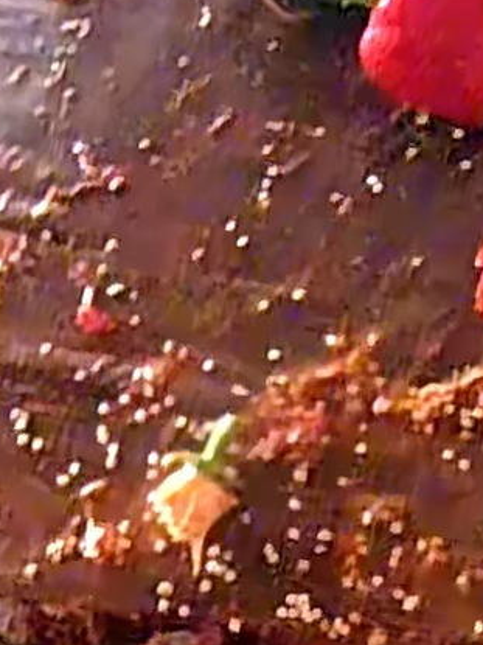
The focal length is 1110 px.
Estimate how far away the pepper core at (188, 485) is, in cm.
47.7
